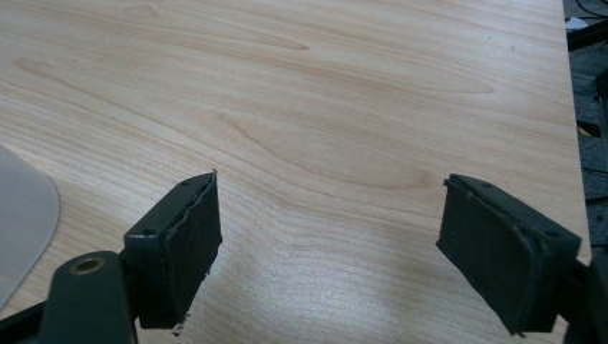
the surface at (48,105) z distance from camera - 15.0cm
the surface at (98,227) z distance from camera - 12.1cm
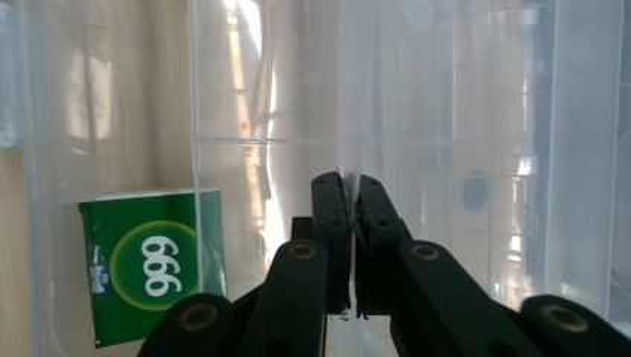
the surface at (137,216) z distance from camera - 18.4cm
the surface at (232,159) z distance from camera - 26.2cm
